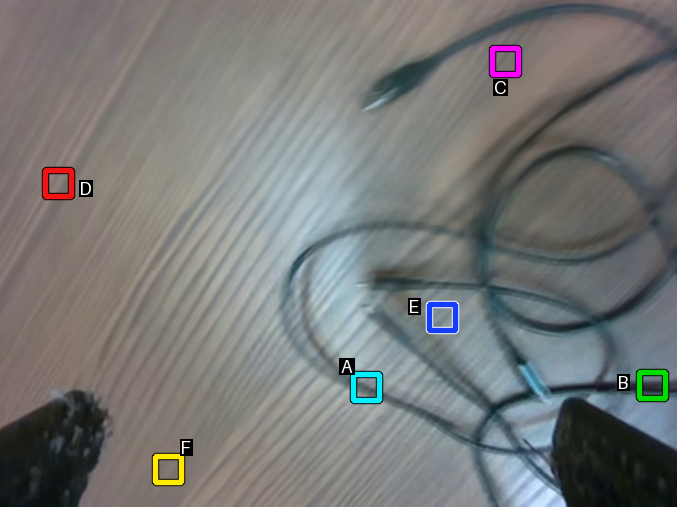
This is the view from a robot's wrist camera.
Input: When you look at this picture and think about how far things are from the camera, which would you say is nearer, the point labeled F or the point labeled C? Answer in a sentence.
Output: The point labeled C is nearer the lens.
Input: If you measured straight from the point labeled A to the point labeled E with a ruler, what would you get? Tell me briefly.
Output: Best guess: 7.1 cm.
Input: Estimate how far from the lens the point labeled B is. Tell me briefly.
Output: About 28.5 cm.
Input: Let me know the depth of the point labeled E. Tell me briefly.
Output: 29.7 cm, roughly.
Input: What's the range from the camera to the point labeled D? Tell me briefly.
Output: Around 32.0 cm.
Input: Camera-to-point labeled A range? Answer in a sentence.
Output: The point labeled A sits about 31.1 cm away.
